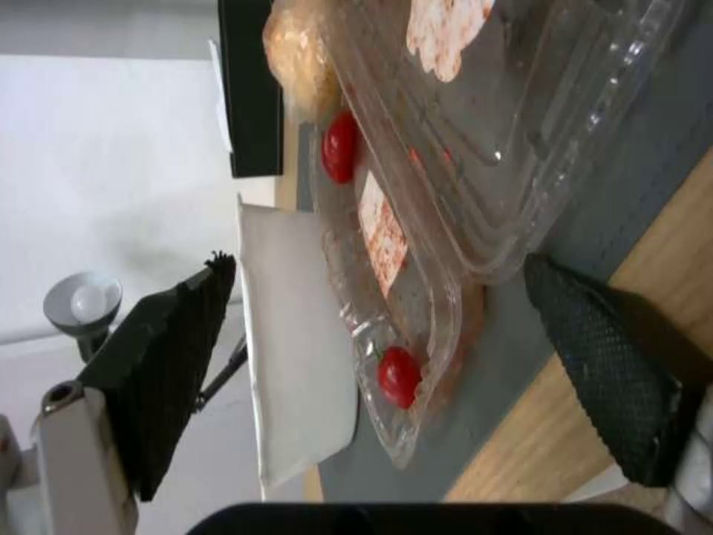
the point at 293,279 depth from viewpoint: 30 cm
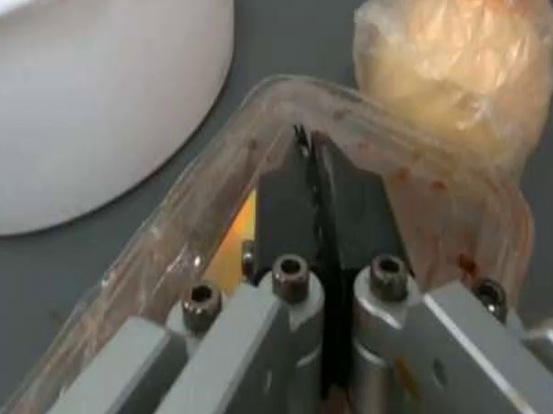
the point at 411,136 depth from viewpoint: 18 cm
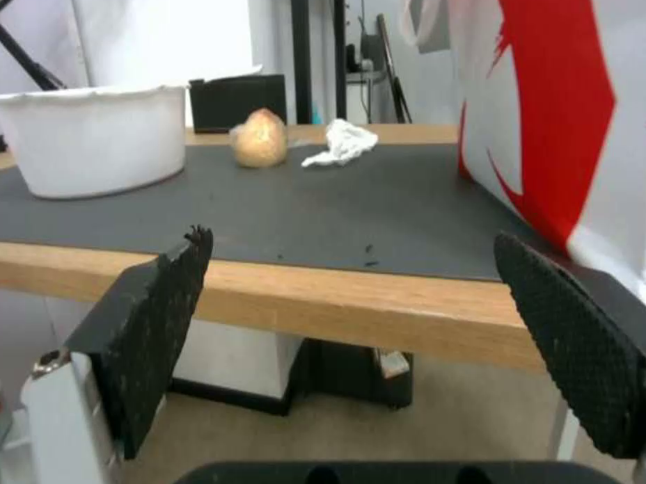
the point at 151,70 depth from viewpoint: 98 cm
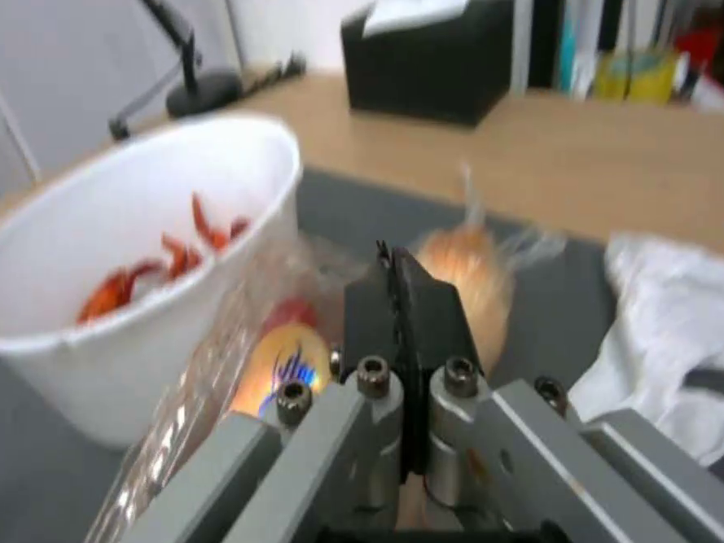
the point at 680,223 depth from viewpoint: 32 cm
